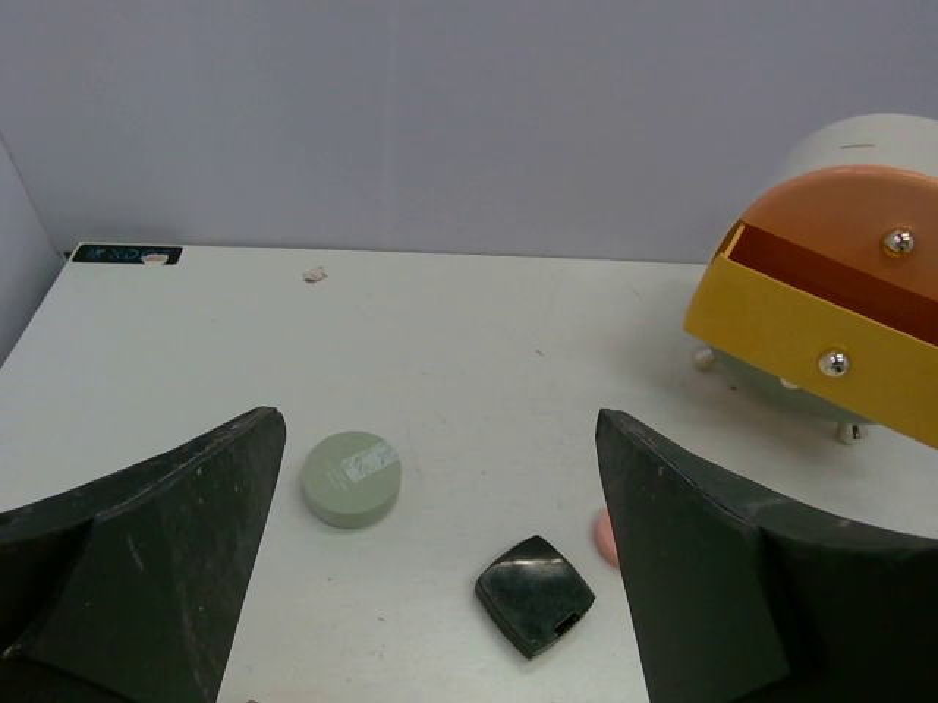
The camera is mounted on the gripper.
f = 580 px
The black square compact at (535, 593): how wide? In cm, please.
I'd estimate 7.0 cm.

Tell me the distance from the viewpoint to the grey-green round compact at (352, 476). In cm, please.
Roughly 44.3 cm.

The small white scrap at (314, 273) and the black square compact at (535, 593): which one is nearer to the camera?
Looks like the black square compact.

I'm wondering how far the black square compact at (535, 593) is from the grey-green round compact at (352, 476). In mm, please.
It's about 160 mm.

